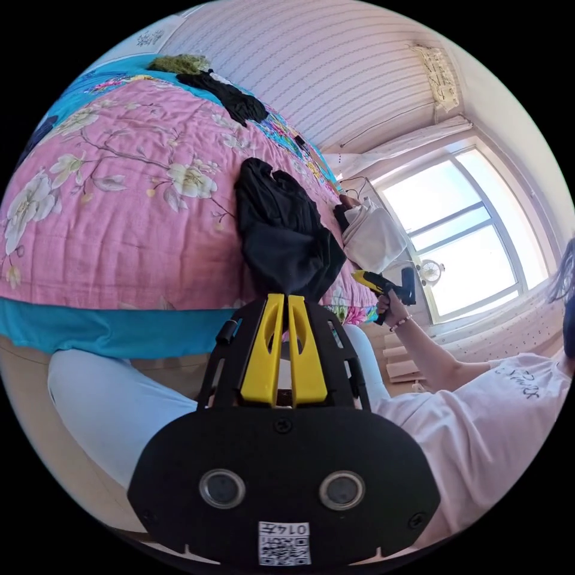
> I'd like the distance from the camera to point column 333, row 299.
Maybe 61.4 cm.
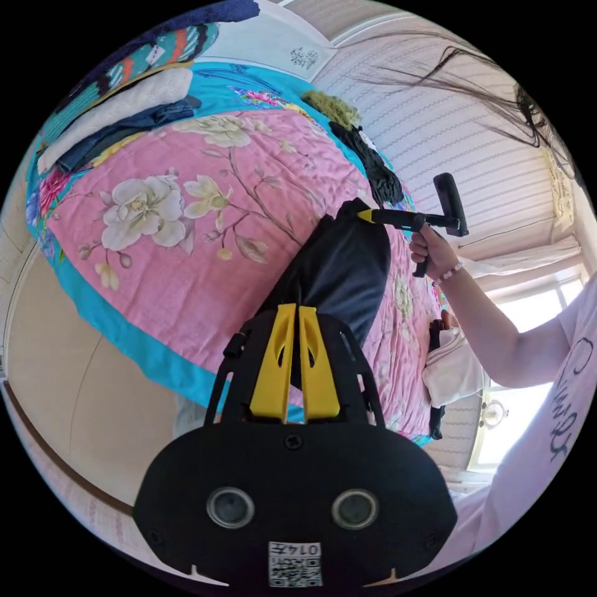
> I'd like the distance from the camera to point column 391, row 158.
Maybe 155.6 cm.
